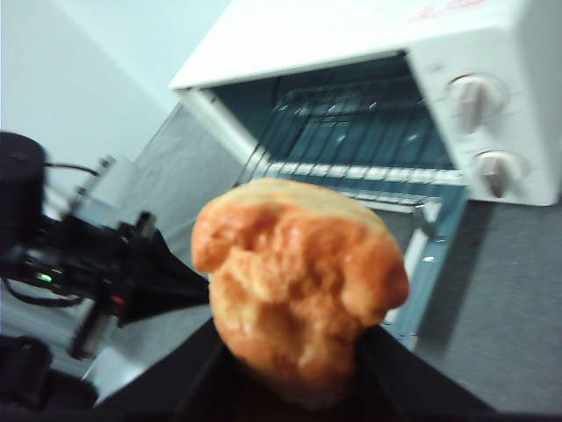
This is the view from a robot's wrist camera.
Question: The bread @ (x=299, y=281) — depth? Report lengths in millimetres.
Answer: 80 millimetres.

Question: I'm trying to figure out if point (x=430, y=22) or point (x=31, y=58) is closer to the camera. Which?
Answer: Looks like point (x=430, y=22).

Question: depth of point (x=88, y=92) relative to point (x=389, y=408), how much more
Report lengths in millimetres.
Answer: by 1243 millimetres

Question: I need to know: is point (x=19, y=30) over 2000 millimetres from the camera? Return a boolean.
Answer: false

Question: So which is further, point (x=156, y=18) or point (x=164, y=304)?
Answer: Farther: point (x=156, y=18)

